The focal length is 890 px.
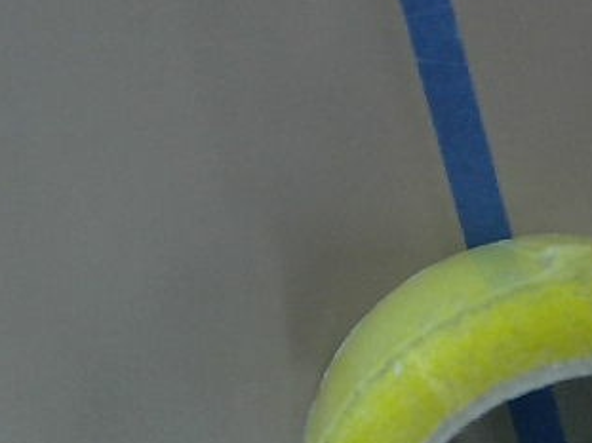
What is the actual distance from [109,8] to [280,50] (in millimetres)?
38

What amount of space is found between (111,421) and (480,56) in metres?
0.117

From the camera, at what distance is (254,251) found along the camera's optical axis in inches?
7.79

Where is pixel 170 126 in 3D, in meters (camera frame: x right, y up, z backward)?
(-0.028, 0.021, -0.196)

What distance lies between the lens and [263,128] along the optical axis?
0.639 ft

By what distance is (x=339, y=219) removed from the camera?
19.6cm

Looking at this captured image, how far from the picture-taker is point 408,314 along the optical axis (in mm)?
168

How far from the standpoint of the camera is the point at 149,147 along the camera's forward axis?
197 millimetres

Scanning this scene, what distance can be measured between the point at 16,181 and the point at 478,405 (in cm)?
11.5

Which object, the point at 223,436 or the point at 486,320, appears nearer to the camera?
the point at 486,320

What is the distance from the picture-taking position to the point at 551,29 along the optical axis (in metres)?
0.188

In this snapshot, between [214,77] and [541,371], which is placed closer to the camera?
[541,371]

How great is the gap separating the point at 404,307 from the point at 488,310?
0.031 m

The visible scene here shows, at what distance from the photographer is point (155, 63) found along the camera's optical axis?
195mm

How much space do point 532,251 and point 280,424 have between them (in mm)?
70

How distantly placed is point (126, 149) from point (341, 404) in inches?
3.11

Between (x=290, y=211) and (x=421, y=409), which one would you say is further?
(x=290, y=211)

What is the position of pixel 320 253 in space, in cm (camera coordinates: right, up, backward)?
(0.5, -0.7, -19.7)

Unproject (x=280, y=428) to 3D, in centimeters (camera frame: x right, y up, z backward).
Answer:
(-0.3, -4.8, -20.2)

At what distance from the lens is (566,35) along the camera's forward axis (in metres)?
0.188

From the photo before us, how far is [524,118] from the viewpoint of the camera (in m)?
0.190
